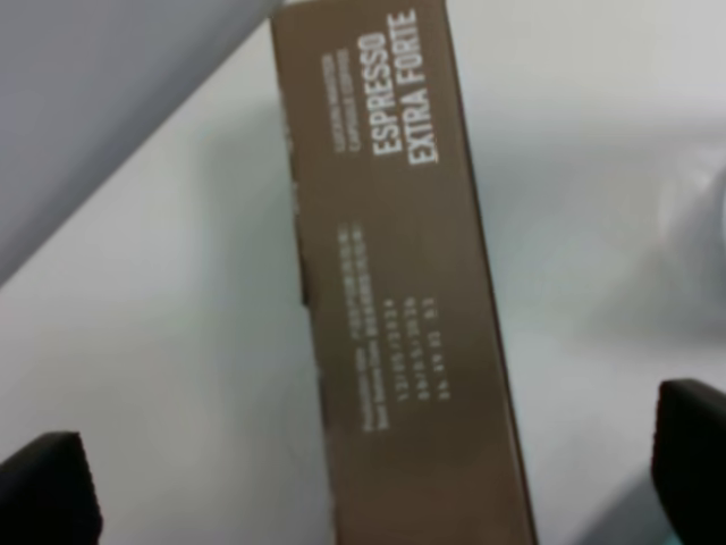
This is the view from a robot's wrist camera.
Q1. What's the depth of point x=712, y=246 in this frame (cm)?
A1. 16.9 cm

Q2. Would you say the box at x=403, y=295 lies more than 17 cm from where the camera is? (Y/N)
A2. N

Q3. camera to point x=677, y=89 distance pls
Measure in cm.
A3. 17.6 cm

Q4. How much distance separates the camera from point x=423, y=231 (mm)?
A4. 118 mm

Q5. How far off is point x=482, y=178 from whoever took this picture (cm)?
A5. 18.4 cm

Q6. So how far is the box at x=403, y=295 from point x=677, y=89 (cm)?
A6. 10.6 cm

